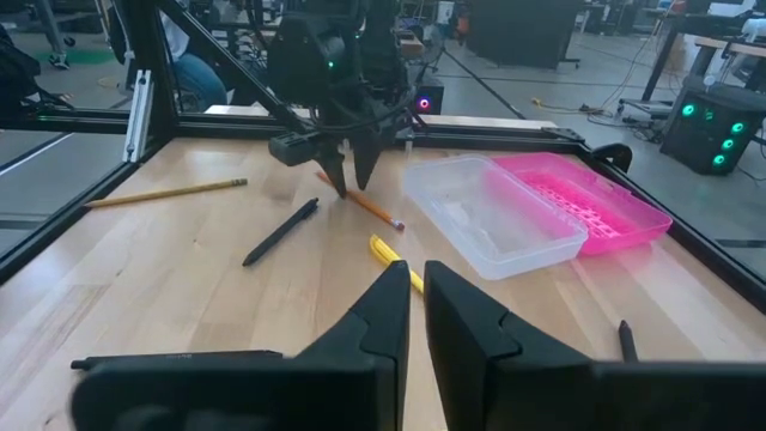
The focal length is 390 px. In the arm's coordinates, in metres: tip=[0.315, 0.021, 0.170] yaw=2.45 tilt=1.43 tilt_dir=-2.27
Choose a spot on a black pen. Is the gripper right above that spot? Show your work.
Black pen: pixel (306, 210)
Spot straight below the gripper: below the image
Offset right in the image ≈ -0.096 m
Offset up in the image ≈ 0.327 m
Image right, in the arm's axes = (cos(yaw), sin(yaw)) = (cos(2.45), sin(2.45)) = (-0.770, 0.638)
Image up, in the arm's axes = (-sin(yaw), cos(yaw)) = (-0.638, -0.770)
Move = offset right × image right + offset up × image up = -0.096 × (-0.770, 0.638) + 0.327 × (-0.638, -0.770) = (-0.135, -0.313) m
Goal = tip + move = (0.315, 0.021) + (-0.135, -0.313) = (0.180, -0.292) m
Distance to move = √((-0.135)² + (-0.313)²) = 0.341 m
Lined up (within 0.02 m)? 0.341 ≥ 0.02, so no
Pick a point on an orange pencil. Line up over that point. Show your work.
Orange pencil: pixel (354, 195)
Spot straight below the gripper: below the image
Offset right in the image ≈ -0.040 m
Offset up in the image ≈ 0.371 m
Image right, in the arm's axes = (cos(yaw), sin(yaw)) = (cos(2.45), sin(2.45)) = (-0.770, 0.638)
Image up, in the arm's axes = (-sin(yaw), cos(yaw)) = (-0.638, -0.770)
Move = offset right × image right + offset up × image up = -0.040 × (-0.770, 0.638) + 0.371 × (-0.638, -0.770) = (-0.206, -0.311) m
Goal = tip + move = (0.315, 0.021) + (-0.206, -0.311) = (0.109, -0.290) m
Distance to move = √((-0.206)² + (-0.311)²) = 0.373 m
Lined up before moving (within 0.02 m)? 0.373 ≥ 0.02, so no
